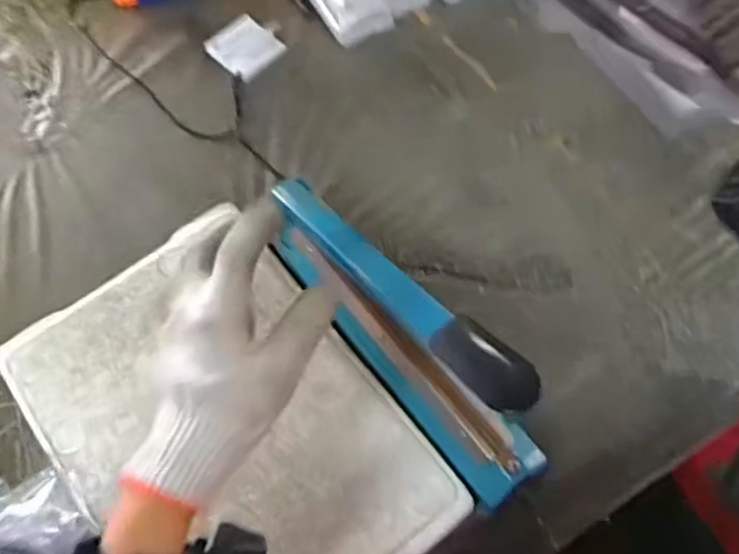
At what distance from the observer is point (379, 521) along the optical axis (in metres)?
0.593

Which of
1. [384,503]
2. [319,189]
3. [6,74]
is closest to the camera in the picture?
[384,503]

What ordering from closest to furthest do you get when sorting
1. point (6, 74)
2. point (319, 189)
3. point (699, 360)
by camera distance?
point (699, 360)
point (319, 189)
point (6, 74)

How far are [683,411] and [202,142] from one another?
0.628 metres

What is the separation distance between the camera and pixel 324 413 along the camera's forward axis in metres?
0.642

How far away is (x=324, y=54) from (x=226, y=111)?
0.482 ft

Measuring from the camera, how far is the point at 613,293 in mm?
739

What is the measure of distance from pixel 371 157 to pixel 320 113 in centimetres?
9.7

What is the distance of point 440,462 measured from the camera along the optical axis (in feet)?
2.036

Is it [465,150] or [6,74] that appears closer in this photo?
[465,150]

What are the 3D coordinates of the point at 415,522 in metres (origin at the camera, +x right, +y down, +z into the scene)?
(0.040, 0.214, 0.592)

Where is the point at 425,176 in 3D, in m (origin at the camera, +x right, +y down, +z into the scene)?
(0.065, -0.117, 0.791)

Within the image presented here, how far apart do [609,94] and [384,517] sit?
57.4cm

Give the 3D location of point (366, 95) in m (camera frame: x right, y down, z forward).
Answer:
(-0.004, -0.225, 0.842)

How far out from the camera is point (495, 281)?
0.755 metres

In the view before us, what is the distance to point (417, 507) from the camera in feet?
1.961

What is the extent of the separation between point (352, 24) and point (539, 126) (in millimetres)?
277

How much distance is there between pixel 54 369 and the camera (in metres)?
0.669

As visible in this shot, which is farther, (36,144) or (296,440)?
(36,144)

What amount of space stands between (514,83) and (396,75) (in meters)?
0.153

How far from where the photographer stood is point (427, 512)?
595 mm

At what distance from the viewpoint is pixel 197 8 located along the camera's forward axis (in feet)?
3.073
